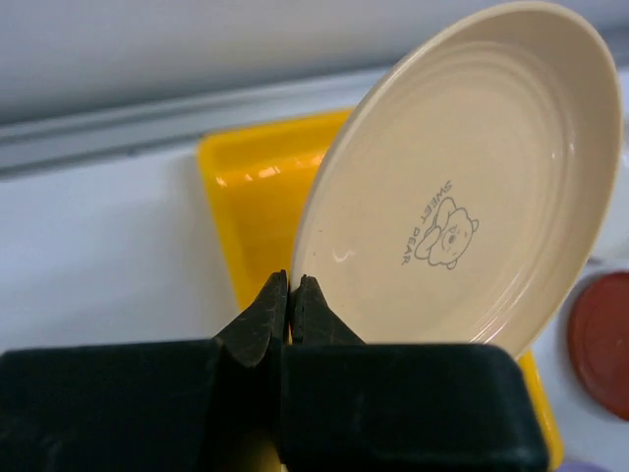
As far as I can tell, the surface at 20,309 is 321 millimetres from the camera.
The surface at 20,309 and the surface at 515,160 sit about 385 millimetres from each other.
The vector from the surface at 546,391 to the surface at 484,124 has a length of 377 millimetres.
